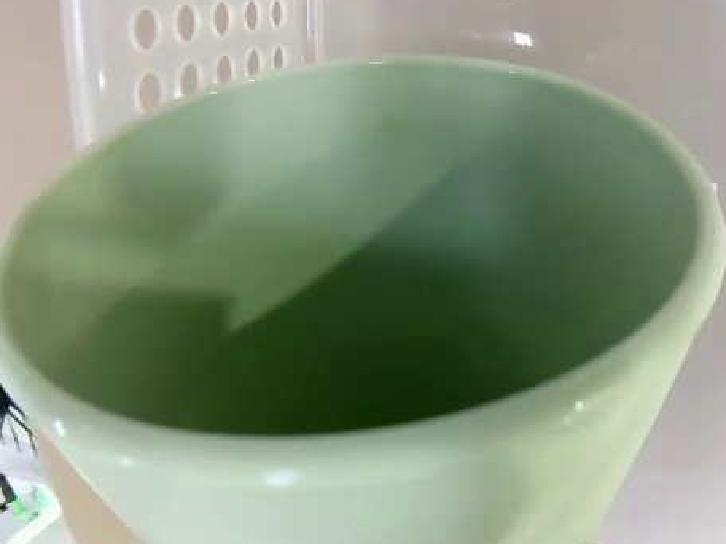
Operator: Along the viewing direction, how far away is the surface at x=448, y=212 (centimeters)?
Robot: 10.7 cm
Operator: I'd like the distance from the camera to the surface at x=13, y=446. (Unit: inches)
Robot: 20.7 in
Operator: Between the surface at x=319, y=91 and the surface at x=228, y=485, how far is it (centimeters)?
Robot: 7.0 cm
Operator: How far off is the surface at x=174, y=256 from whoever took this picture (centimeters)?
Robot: 9.6 cm
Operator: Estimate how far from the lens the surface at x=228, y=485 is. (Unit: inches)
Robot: 2.0 in
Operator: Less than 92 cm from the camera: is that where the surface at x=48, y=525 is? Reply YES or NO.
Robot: YES
